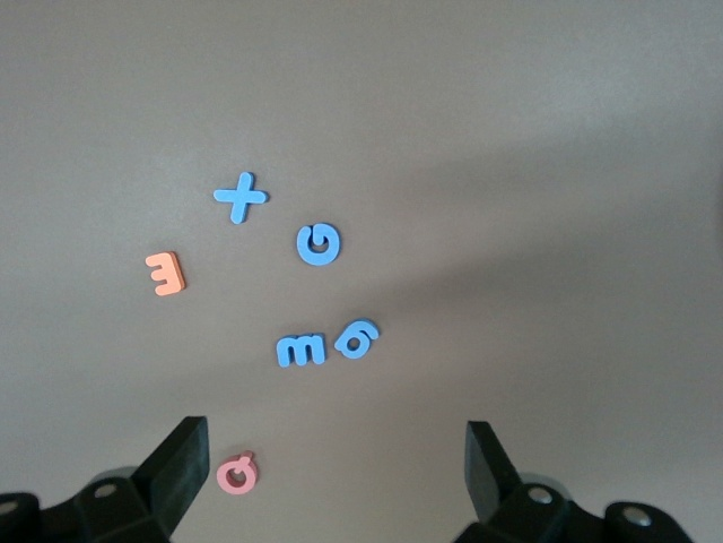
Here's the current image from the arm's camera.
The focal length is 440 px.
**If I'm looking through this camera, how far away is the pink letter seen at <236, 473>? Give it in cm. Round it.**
37

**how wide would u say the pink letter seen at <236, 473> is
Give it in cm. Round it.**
4

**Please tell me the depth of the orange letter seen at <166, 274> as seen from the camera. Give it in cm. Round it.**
33

